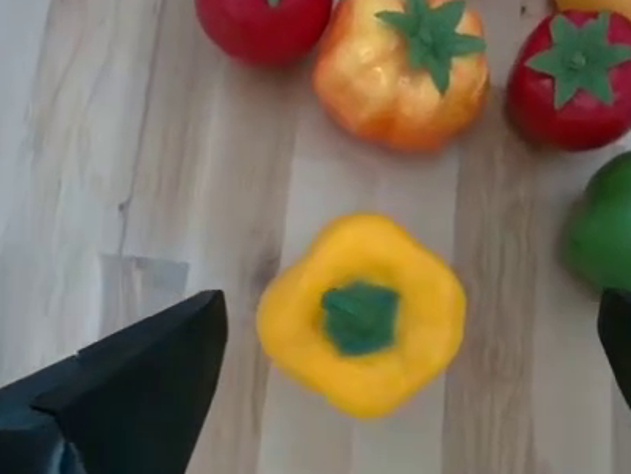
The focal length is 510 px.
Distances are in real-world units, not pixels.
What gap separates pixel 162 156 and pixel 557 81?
0.626 feet

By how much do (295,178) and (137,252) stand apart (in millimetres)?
84

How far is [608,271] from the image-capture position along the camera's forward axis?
0.699ft

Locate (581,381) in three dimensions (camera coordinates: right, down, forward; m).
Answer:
(0.139, 0.075, 0.253)

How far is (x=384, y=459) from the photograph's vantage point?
0.245 m

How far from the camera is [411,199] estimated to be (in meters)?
0.263

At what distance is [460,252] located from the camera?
260 millimetres

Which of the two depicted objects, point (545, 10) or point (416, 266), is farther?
point (545, 10)

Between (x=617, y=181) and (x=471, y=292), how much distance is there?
0.287ft

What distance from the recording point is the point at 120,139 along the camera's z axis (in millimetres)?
262

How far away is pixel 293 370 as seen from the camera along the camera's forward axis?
187 millimetres

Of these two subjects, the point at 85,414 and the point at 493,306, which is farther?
the point at 493,306

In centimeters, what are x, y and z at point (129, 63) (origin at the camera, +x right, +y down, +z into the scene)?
(-9.3, -8.8, 26.7)

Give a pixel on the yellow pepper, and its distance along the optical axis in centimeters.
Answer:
(361,314), 17.7 centimeters

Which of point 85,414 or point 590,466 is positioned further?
point 590,466

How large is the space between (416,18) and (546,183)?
119 millimetres

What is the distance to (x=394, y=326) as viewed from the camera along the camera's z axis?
180mm

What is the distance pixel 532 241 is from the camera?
26.2cm
